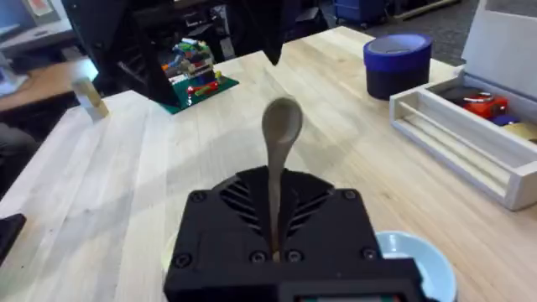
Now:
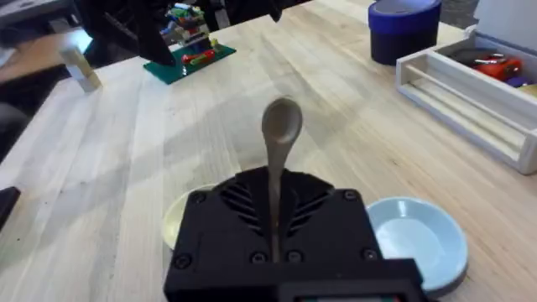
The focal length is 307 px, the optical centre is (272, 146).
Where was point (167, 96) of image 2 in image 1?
[171, 126]
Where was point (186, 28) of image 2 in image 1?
[192, 61]
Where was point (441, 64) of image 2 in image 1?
[432, 101]
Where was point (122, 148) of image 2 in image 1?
[127, 177]
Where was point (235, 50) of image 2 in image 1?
[238, 82]
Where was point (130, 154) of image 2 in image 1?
[134, 183]
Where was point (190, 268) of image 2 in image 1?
on the gripper
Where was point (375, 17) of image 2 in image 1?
[370, 56]
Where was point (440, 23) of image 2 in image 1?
[432, 60]
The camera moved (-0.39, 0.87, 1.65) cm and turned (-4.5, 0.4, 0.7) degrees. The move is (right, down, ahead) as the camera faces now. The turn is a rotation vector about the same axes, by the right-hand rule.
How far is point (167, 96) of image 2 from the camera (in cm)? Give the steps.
Same point in image 1: (171, 126)
Lens distortion: small
Without the rotation = (171, 126) rotated by (4.5, -0.4, -0.7) degrees = (167, 103)
Disparity in y = 103 - 96 = 7 px, too small to triangulate
Estimated depth: about 54.4 cm
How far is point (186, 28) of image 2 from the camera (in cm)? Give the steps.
Same point in image 1: (192, 61)
Lens distortion: small
Without the rotation = (192, 61) rotated by (4.5, -0.4, -0.7) degrees = (186, 35)
Disparity in y = 35 - 28 = 7 px, too small to triangulate
Estimated depth: about 61.9 cm
